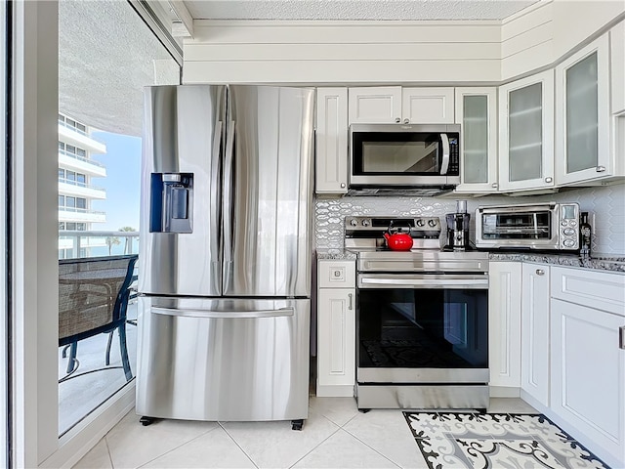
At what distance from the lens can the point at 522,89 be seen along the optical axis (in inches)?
80.1

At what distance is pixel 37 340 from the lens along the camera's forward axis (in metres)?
1.19

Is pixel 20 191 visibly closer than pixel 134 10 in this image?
Yes

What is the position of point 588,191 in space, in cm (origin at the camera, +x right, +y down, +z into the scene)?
(184, -28, 202)

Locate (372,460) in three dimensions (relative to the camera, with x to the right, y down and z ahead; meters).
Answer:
(0.28, 1.06, 1.42)

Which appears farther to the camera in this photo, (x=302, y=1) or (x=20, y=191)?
(x=302, y=1)

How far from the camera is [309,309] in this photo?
5.39 feet

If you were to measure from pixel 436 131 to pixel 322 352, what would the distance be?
5.26ft

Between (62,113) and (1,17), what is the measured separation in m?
0.37

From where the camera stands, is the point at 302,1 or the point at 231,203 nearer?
the point at 231,203

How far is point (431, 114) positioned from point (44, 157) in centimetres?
219

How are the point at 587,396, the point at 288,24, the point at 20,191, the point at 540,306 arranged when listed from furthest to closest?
1. the point at 288,24
2. the point at 540,306
3. the point at 587,396
4. the point at 20,191

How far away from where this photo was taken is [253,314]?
160 cm

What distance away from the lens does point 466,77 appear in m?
2.06

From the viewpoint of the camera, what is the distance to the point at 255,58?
208cm

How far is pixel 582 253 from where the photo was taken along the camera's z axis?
1.87m

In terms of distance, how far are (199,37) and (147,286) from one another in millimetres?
1679

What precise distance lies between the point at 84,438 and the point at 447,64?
3005 millimetres

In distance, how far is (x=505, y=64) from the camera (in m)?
2.04

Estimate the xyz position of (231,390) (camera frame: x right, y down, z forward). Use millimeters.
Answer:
(-427, 826, 1606)

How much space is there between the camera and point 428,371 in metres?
1.83

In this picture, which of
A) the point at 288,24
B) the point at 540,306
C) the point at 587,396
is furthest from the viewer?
the point at 288,24

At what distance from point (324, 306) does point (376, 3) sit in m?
1.96
